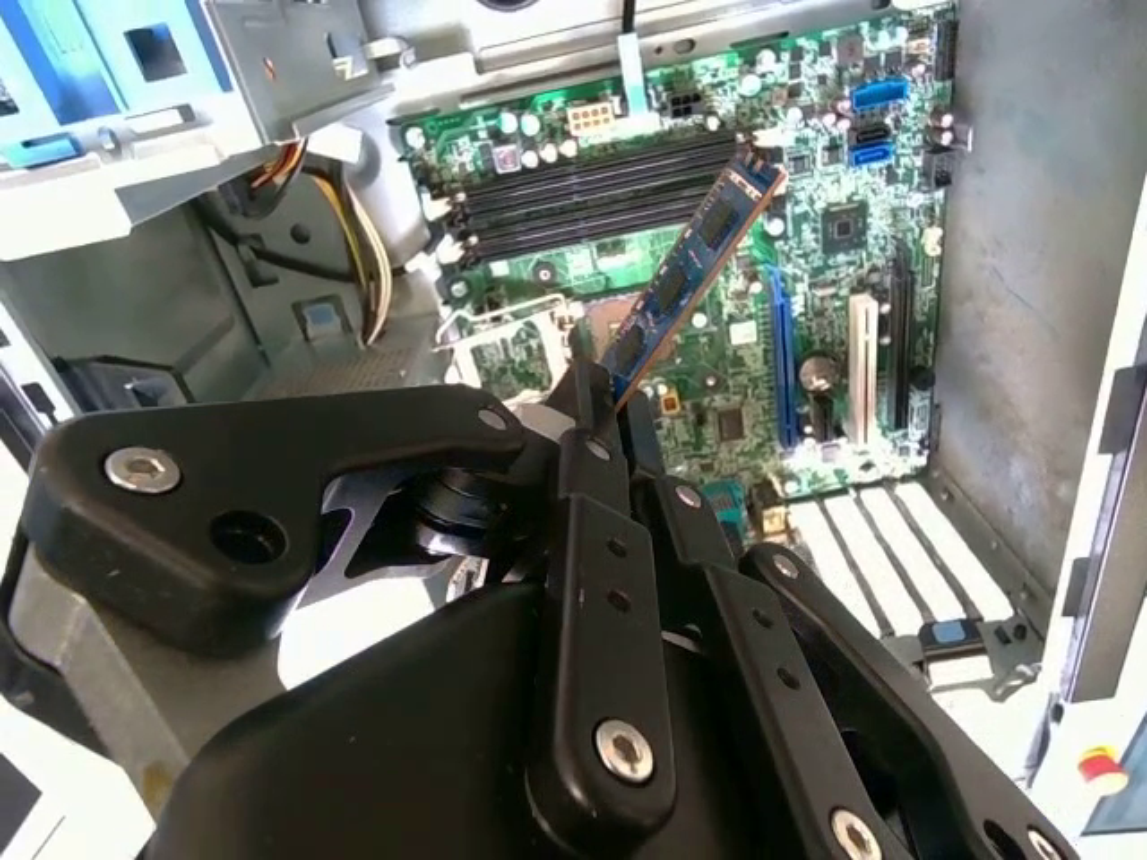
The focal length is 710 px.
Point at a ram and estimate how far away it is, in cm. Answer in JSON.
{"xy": [690, 271], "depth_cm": 14.7}
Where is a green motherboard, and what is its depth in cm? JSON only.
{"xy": [717, 343], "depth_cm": 37.0}
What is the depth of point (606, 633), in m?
0.075
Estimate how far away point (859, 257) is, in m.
0.348
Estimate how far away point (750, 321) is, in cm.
36.5
